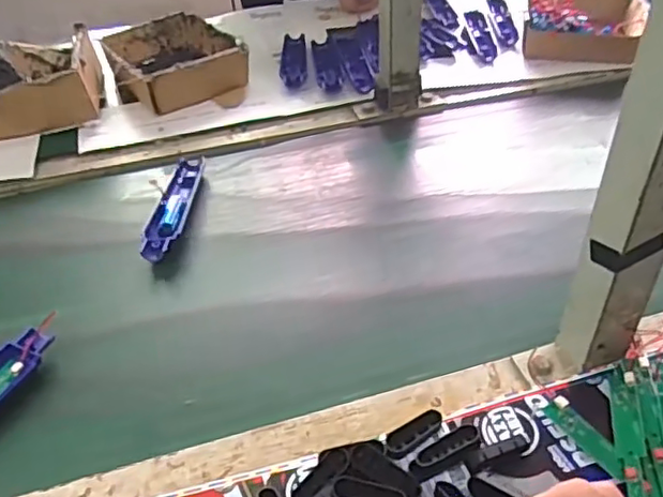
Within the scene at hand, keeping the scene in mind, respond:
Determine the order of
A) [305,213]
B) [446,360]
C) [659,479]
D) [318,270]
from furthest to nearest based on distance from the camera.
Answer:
1. [305,213]
2. [318,270]
3. [446,360]
4. [659,479]

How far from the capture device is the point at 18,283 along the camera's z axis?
25.66 inches

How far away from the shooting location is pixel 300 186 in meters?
0.744

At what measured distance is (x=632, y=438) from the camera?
44.5cm

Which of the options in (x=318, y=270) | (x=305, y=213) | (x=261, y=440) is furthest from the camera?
(x=305, y=213)

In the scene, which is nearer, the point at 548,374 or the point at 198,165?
the point at 548,374

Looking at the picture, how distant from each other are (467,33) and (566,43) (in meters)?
0.158

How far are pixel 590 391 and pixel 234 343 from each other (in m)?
0.294

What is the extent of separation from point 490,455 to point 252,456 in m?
0.172

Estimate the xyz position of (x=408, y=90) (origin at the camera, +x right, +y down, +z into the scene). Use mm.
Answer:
(102, -208, 840)

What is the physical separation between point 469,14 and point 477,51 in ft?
0.394

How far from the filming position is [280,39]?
1026 mm

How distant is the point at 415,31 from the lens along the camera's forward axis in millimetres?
778

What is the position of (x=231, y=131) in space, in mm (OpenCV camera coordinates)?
(-128, -152, 836)

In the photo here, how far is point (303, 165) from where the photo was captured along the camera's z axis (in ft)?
2.549

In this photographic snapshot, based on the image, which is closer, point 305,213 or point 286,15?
point 305,213

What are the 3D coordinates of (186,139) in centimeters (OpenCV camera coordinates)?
(-18.3, -13.8, 82.2)

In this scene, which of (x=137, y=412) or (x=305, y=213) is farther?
(x=305, y=213)

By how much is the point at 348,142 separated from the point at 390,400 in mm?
401

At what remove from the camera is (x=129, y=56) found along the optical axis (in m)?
0.964

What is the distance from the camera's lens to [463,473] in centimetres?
44.2

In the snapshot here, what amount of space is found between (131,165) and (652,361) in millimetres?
605

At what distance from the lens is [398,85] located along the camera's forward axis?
2.722 ft
